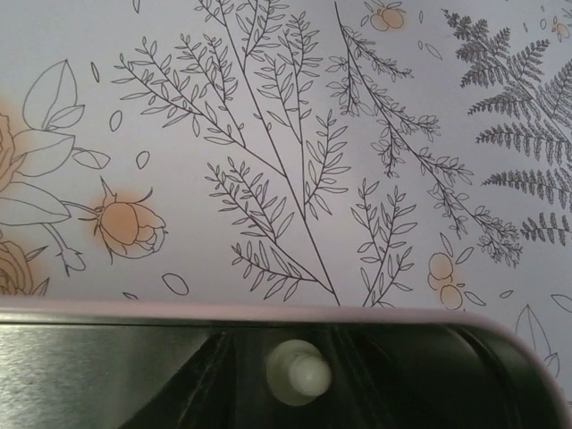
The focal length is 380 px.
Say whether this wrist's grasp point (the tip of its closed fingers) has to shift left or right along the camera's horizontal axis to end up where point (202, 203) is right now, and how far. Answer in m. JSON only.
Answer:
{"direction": "left", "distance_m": 0.026}

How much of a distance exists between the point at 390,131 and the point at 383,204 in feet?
0.096

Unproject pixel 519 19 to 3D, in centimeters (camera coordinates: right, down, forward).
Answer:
(11.0, -9.2, 18.0)

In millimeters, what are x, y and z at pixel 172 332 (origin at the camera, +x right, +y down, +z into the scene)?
(-32, 33, 106)

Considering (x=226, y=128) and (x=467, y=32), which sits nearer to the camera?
(x=226, y=128)

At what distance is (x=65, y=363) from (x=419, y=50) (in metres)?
0.167

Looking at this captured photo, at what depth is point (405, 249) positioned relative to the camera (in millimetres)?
127

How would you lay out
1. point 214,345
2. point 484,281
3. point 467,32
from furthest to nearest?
1. point 467,32
2. point 484,281
3. point 214,345

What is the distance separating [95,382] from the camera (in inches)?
3.96

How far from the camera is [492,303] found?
0.128 metres

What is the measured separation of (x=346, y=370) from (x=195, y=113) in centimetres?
9.2

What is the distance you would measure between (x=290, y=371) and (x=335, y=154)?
0.237 ft

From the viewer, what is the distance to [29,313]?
9.8cm

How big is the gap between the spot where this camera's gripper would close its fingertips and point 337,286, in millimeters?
30

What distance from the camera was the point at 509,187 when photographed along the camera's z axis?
146mm

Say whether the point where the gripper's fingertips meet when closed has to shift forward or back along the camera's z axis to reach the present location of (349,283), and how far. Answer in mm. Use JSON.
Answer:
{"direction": "forward", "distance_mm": 24}

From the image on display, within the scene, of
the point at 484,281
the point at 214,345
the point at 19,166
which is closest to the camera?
the point at 214,345

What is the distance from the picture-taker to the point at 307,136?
0.133m

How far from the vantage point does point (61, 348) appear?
0.100 m

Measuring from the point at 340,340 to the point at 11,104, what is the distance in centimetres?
11.5

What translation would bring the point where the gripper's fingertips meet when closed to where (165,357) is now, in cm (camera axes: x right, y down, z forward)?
(-3.4, 0.5, 1.0)

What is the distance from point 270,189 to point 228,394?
0.069m

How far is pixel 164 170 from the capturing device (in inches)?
4.60

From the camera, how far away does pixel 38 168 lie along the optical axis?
0.108m

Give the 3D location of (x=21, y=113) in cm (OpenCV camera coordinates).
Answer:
(-7.8, -3.0, 11.2)

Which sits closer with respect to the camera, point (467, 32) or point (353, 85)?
point (353, 85)
